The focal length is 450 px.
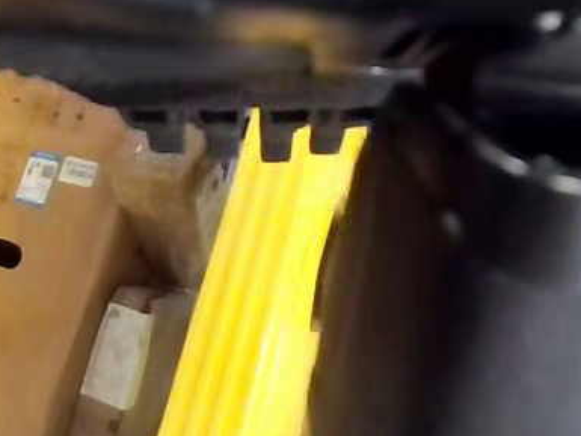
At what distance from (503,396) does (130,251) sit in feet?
1.576

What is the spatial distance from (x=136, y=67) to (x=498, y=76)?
0.143 feet

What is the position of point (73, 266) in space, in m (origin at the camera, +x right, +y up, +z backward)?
(-0.231, -0.053, -0.464)

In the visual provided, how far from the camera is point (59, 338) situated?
17.65 inches

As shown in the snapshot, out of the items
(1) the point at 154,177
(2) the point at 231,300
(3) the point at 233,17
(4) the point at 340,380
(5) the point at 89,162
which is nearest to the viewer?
(3) the point at 233,17

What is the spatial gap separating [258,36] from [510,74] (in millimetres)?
29

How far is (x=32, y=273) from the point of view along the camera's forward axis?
0.475 m

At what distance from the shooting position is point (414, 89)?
0.196ft

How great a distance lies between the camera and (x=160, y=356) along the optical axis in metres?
0.478

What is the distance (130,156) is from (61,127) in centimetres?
13.6

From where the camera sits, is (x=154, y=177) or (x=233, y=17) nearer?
(x=233, y=17)

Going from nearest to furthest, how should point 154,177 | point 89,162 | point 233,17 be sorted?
point 233,17 → point 154,177 → point 89,162

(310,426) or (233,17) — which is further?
(310,426)

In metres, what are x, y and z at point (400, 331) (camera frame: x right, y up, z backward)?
(0.015, -0.015, -0.064)

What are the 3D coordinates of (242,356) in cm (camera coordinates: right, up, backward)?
(-2.5, -7.1, -23.4)

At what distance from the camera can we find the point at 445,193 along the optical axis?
55mm

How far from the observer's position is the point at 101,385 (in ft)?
1.487

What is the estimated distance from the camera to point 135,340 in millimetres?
459

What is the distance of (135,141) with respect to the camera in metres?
0.447

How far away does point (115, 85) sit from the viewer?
62 millimetres

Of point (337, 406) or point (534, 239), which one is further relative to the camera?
point (337, 406)

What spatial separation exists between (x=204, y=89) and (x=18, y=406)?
0.506m

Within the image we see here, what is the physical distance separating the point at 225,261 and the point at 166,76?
19.3 cm
